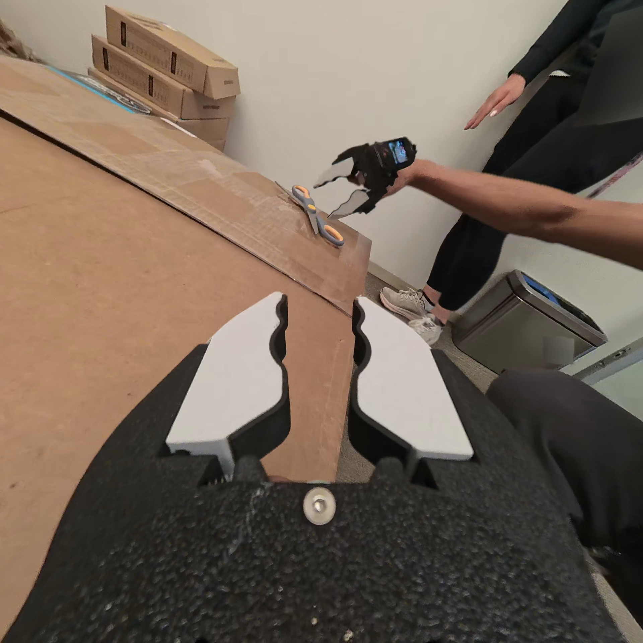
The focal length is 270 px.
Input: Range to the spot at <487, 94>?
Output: 95.2 cm.
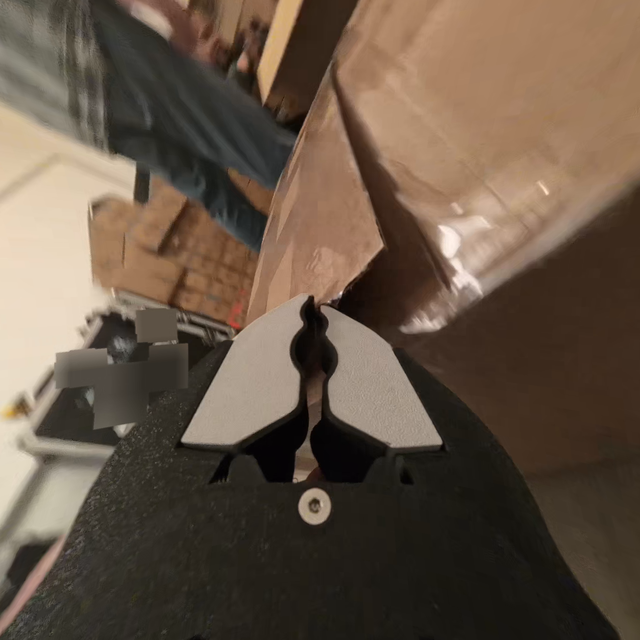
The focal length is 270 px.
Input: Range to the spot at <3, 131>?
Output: 254.9 cm.
